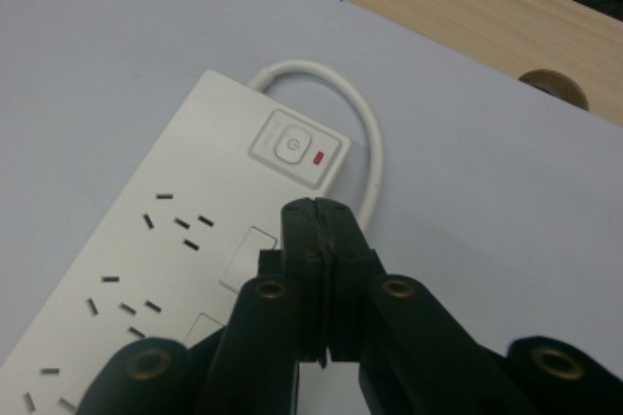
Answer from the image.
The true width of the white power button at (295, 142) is 0.013 m.
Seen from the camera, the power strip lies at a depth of 0.179 m.
